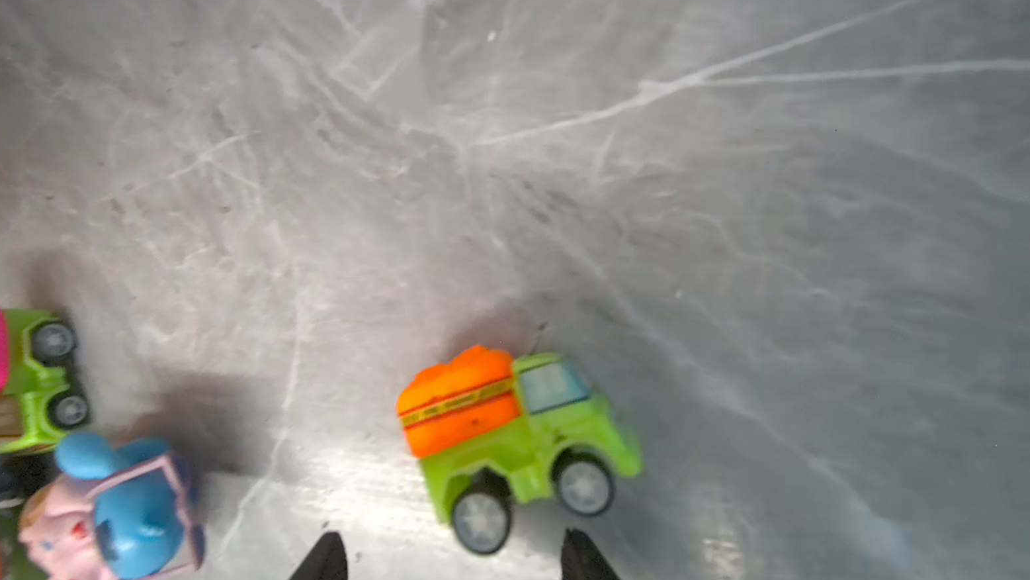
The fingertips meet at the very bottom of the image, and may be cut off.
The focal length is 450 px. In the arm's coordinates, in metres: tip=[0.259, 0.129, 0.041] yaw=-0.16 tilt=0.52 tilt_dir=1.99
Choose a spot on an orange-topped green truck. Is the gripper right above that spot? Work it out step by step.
Orange-topped green truck: pixel (514, 433)
Going straight down, the gripper lands at: (480, 491)
Error right in the image ≈ 0.013 m
Error up in the image ≈ 0.024 m
Image right, in the arm's axes = (cos(yaw), sin(yaw)) = (cos(-0.16), sin(-0.16)) = (0.987, -0.159)
Image up, in the arm's axes = (-sin(yaw), cos(yaw)) = (0.159, 0.987)
Move = error right · image right + error up · image up = 0.013 · (0.987, -0.159) + 0.024 · (0.159, 0.987) = (0.017, 0.022) m
Goal = tip + move = (0.259, 0.129) + (0.017, 0.022) = (0.276, 0.151) m
Distance to move = √(0.017² + 0.022²) = 0.028 m
Lined up (within 0.02 m)? 0.028 ≥ 0.02, so no
